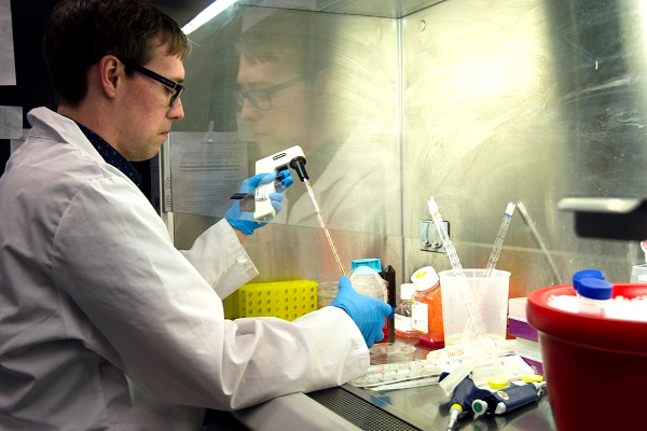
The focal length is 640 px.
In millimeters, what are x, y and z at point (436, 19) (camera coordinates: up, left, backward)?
(596, -343, -1944)

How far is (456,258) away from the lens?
174 centimetres

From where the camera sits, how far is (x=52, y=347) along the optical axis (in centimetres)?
115

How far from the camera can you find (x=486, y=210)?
5.82 feet

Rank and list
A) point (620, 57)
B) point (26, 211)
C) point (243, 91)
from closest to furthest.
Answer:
point (26, 211) → point (620, 57) → point (243, 91)

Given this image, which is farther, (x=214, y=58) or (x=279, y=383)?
(x=214, y=58)

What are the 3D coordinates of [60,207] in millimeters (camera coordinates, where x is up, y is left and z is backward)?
(14, 452, -1100)

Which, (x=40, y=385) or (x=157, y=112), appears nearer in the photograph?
(x=40, y=385)

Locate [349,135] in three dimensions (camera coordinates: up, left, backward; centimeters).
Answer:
(26, -9, -206)

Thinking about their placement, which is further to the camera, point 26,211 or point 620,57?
point 620,57

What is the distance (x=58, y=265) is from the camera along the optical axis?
42.8 inches

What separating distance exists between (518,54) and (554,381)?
120cm

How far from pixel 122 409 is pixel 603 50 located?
49.7 inches

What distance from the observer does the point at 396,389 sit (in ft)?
4.37

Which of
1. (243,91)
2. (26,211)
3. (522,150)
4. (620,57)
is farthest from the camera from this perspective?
(243,91)

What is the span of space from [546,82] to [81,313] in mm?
1182

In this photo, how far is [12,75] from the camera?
2.27 m

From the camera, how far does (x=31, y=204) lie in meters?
1.13

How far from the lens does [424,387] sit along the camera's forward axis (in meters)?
1.33

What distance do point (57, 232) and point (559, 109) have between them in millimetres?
1152

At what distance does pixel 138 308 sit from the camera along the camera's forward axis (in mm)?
1058

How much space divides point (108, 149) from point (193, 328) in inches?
20.5

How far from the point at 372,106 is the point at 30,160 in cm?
116
